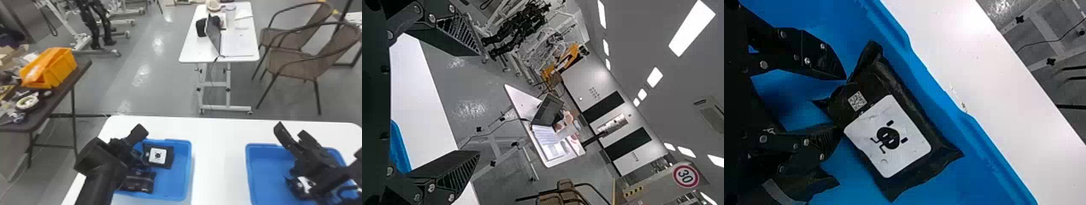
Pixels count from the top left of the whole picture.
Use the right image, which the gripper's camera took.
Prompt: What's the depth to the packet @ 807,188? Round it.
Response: The packet @ 807,188 sits about 6 inches away.

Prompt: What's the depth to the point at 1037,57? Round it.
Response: The point at 1037,57 sits about 55 inches away.

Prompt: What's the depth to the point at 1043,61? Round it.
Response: The point at 1043,61 sits about 39 inches away.

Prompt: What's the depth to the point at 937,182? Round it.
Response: The point at 937,182 sits about 9 inches away.

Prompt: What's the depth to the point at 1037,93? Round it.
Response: The point at 1037,93 sits about 12 inches away.

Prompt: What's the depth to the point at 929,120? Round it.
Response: The point at 929,120 sits about 7 inches away.

